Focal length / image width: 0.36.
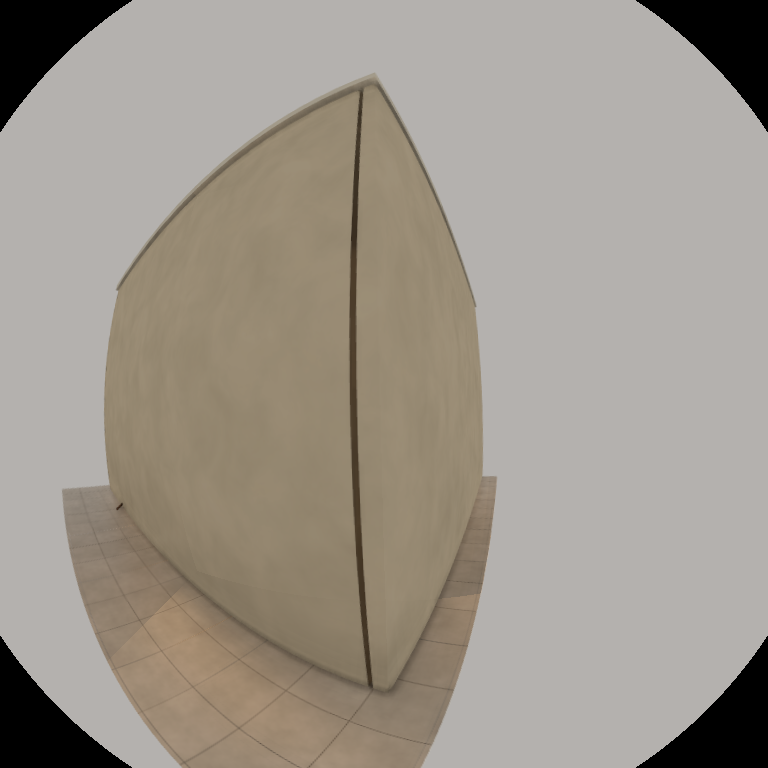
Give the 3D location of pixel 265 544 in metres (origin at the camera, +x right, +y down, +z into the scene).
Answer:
(-0.399, 0.540, 0.764)

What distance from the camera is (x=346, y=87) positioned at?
30.62 inches

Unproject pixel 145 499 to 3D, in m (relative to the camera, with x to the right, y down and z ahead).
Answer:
(-1.687, 0.817, 1.319)

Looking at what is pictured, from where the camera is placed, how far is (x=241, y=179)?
1052mm

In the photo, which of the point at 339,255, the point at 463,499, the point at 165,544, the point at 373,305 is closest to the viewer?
the point at 373,305

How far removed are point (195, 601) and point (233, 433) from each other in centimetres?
109.5

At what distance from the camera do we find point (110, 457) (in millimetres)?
1935

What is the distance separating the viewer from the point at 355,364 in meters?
0.697

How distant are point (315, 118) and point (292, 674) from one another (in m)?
2.427

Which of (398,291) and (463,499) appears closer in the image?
(398,291)

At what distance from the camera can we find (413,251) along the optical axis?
38.83 inches

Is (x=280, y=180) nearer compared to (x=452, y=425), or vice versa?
(x=280, y=180)

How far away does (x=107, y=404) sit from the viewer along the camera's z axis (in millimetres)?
2016

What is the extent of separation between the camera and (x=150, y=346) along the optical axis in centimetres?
131.2

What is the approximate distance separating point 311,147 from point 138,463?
7.221 ft

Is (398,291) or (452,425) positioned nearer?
(398,291)

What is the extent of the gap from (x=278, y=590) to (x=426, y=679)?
2.174 ft

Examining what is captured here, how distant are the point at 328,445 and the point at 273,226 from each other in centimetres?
80.8

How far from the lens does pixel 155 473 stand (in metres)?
1.198

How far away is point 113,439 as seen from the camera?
1819 millimetres

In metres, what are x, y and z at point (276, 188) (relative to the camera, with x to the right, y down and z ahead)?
(-0.448, -0.814, 0.891)

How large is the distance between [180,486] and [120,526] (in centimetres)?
149.5

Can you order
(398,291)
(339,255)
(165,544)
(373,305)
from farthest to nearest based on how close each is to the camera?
(165,544) → (398,291) → (339,255) → (373,305)
